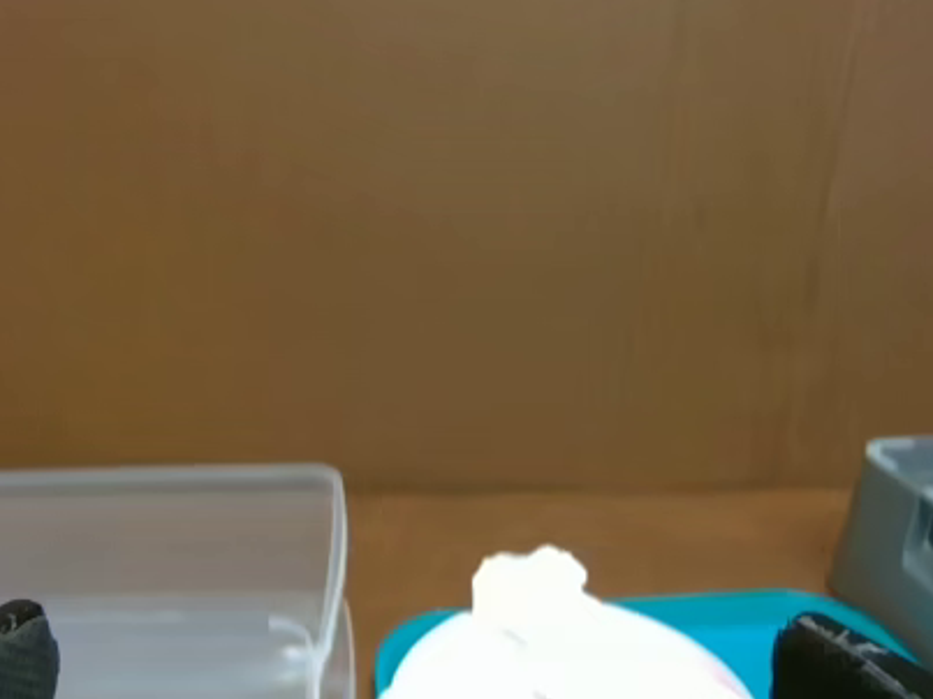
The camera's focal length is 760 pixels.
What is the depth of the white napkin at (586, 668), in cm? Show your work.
Actual span ≈ 17.6 cm
Edges: (399, 668), (725, 668)
Span in the image = 725 - 399 = 326 px
Distance from the camera = focal length × actual span / span in the image = 760 × 17.6 / 326 = 41.0 cm
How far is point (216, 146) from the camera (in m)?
0.565
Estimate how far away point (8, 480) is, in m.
0.448
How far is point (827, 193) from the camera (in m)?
0.580
